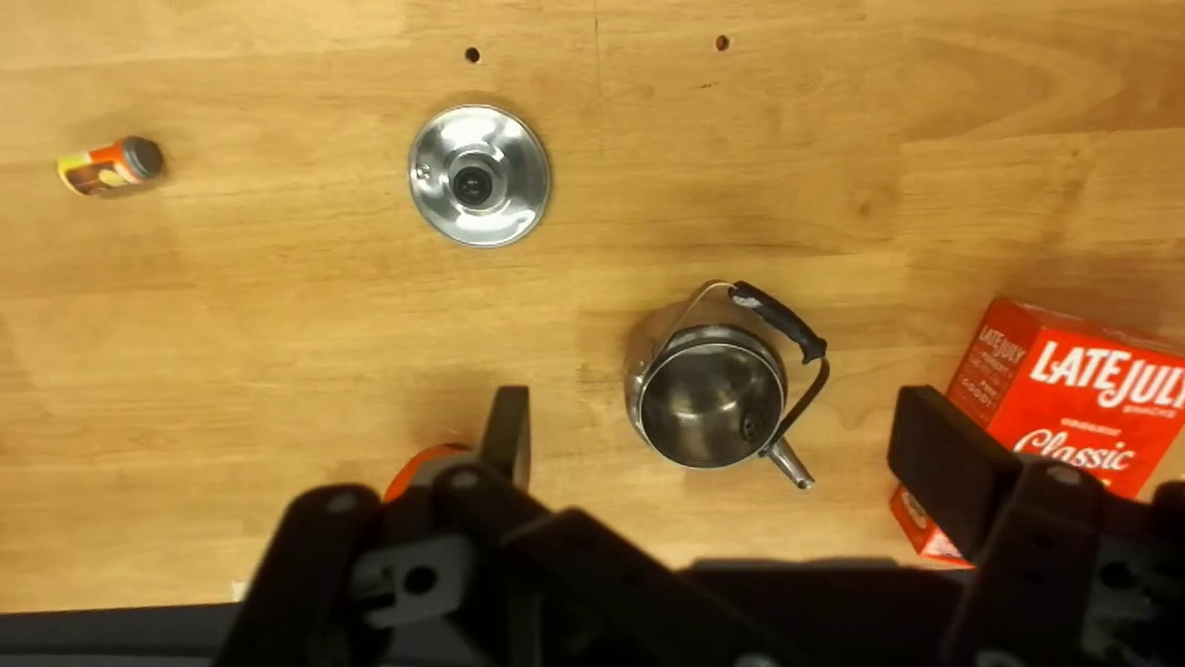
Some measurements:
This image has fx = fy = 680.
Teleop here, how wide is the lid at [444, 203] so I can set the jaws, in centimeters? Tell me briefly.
The width across the lid at [444, 203] works out to 9.4 centimeters.
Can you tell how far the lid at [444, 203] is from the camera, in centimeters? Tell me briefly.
The lid at [444, 203] sits 46.1 centimeters from the camera.
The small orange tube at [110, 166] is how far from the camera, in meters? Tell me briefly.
The estimated depth of the small orange tube at [110, 166] from the camera is 0.434 meters.
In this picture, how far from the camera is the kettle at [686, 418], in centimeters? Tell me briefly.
The camera sees the kettle at [686, 418] at a depth of 48.6 centimeters.
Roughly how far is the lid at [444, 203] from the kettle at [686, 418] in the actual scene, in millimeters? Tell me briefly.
Taking depth into account, the lid at [444, 203] and the kettle at [686, 418] are 225 millimeters apart.
